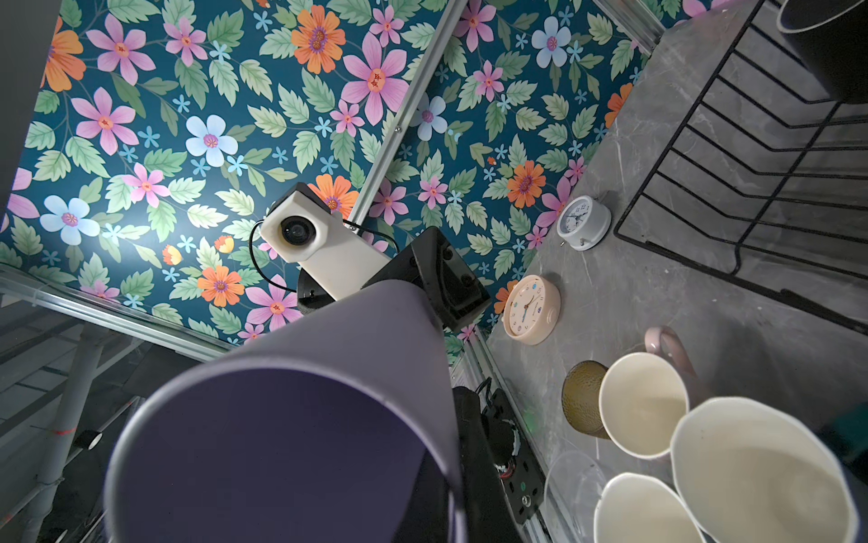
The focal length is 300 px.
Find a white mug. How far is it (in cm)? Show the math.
Pixel: (652, 389)
Endpoints: (611, 438), (689, 360)
Size in the image = √((689 − 611)² + (438 − 360)²) = 110 px
Physical size ≈ 10.1 cm
Distance = focal length × physical size ÷ size in the image = 300 × 10.1 ÷ 110 = 27.5 cm
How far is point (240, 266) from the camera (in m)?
0.662
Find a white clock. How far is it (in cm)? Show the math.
Pixel: (586, 217)
Endpoints: (564, 210), (603, 237)
Size in the image = √((603 − 564)² + (237 − 210)²) = 47 px
Physical size ≈ 8.8 cm
Distance = focal length × physical size ÷ size in the image = 300 × 8.8 ÷ 47 = 56.2 cm
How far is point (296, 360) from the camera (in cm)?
6.5
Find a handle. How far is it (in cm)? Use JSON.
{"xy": [658, 334], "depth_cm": 28.7}
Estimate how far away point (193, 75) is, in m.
0.560
